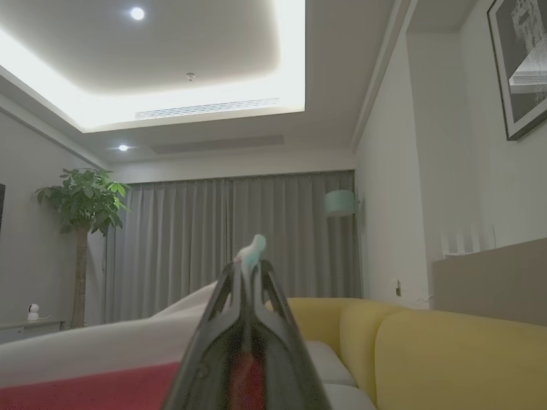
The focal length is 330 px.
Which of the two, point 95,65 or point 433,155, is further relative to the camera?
point 95,65

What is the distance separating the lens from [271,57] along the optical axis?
2.670 m

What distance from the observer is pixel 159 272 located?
3697 mm

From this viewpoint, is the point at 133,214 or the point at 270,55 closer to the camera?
the point at 270,55

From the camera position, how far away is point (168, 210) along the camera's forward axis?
3.908 metres

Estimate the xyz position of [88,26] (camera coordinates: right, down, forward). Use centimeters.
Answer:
(-127.2, -122.8, 228.9)

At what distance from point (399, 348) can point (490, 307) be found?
35.0 centimetres

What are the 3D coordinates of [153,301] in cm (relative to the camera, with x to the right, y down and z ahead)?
(-137.6, 110.2, 360.9)

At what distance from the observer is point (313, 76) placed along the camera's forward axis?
2758mm

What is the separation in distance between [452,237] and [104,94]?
3.027 metres

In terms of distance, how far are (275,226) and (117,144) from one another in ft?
6.660

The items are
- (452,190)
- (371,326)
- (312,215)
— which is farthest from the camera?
(312,215)

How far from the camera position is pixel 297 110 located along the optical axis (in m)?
3.151

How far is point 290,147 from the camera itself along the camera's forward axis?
390.2cm

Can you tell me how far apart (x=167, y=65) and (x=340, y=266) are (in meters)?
2.524

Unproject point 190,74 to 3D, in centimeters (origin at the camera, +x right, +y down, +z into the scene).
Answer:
(-68.8, -107.6, 281.5)

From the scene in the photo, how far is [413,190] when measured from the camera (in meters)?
1.891

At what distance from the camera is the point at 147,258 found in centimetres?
375.3

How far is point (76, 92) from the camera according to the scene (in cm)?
301.4

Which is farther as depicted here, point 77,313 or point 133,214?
point 133,214

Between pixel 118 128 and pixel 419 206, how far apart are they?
2.917 metres

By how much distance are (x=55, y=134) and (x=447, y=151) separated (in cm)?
336.2

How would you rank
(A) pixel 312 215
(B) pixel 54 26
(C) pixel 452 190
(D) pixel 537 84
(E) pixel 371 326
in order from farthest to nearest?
(A) pixel 312 215
(B) pixel 54 26
(C) pixel 452 190
(E) pixel 371 326
(D) pixel 537 84
